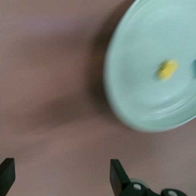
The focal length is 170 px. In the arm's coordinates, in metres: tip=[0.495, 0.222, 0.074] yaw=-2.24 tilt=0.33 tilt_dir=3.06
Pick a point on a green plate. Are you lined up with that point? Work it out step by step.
Green plate: pixel (129, 85)
Going straight down, the gripper lands at: (56, 123)
Error right in the image ≈ 0.103 m
Error up in the image ≈ 0.053 m
Image right, in the arm's axes = (cos(yaw), sin(yaw)) = (cos(-2.24), sin(-2.24)) = (-0.620, -0.784)
Image up, in the arm's axes = (-sin(yaw), cos(yaw)) = (0.784, -0.620)
Move = error right × image right + error up × image up = 0.103 × (-0.620, -0.784) + 0.053 × (0.784, -0.620) = (-0.022, -0.114) m
New position = tip + move = (0.495, 0.222) + (-0.022, -0.114) = (0.473, 0.108) m
Distance to move = √((-0.022)² + (-0.114)²) = 0.116 m
Lined up (within 0.02 m)? 0.116 ≥ 0.02, so no
